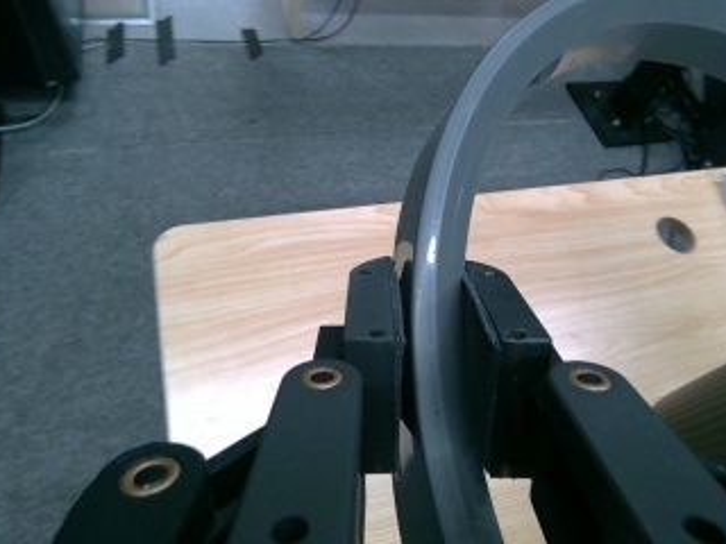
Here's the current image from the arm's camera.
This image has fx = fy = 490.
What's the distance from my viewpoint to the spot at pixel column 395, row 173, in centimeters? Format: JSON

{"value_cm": 140.8}

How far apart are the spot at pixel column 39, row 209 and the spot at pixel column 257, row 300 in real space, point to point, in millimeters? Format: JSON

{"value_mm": 1013}

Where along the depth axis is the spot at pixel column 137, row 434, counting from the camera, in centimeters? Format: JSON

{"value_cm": 96.8}

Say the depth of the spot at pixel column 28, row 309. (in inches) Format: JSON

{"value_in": 41.5}

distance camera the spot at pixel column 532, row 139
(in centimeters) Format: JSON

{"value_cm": 156.7}

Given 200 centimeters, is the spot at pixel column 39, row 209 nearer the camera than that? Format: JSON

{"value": true}

